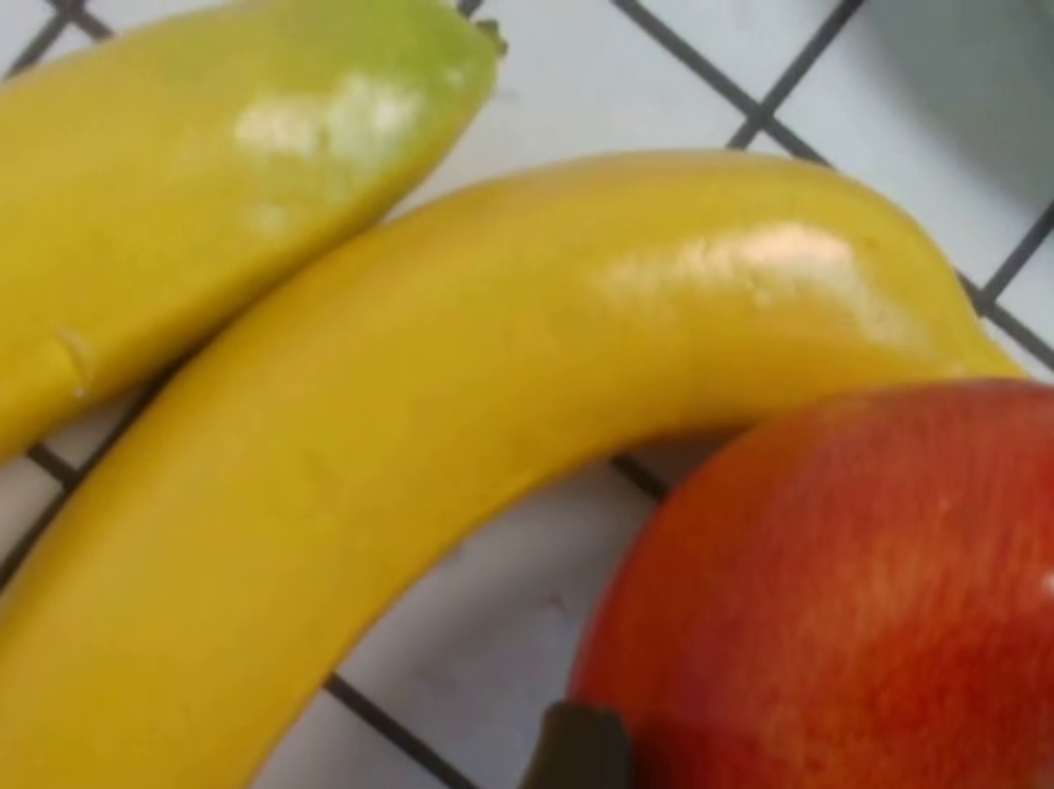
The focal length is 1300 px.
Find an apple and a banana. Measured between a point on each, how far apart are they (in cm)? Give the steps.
Apple: pixel (910, 654), depth ≈ 9.5 cm
Banana: pixel (54, 235), depth ≈ 15.3 cm
Offset in the image plane ≈ 9.4 cm
Depth offset = 15.3 − 9.5 = 5.8 cm
Total distance = √(offset in the image plane² + depth offset²) = √(9.4² + 5.8²) = 11.0 cm
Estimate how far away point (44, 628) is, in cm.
14.5
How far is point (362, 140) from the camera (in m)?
0.16
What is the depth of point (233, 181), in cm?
15.5
